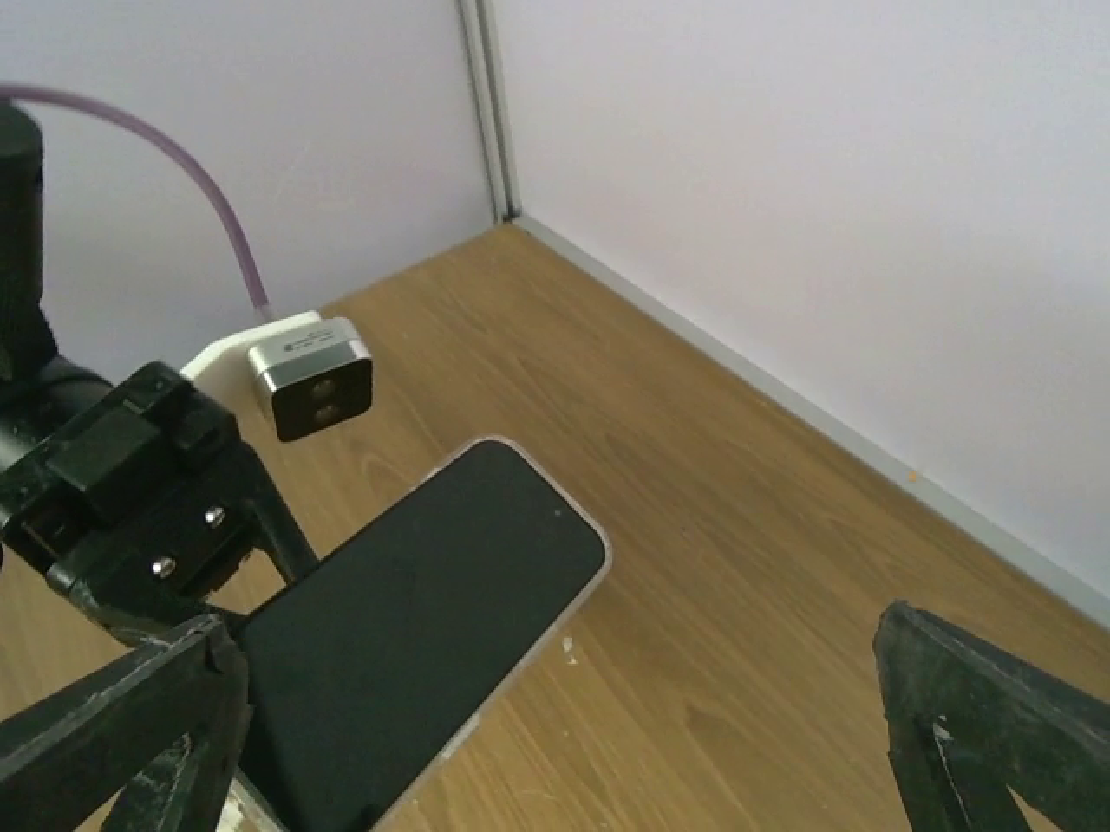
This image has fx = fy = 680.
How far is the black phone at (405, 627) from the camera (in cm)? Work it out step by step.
True size ≈ 14.8 cm
Edges: (246, 787), (552, 481)
Size in the image = √((552 − 246)² + (787 − 481)²) = 433 px
Distance from the camera = focal length × true size / size in the image = 680 × 14.8 / 433 = 23.2 cm
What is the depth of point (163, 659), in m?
0.076
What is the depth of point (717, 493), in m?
0.500
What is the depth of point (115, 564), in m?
0.201
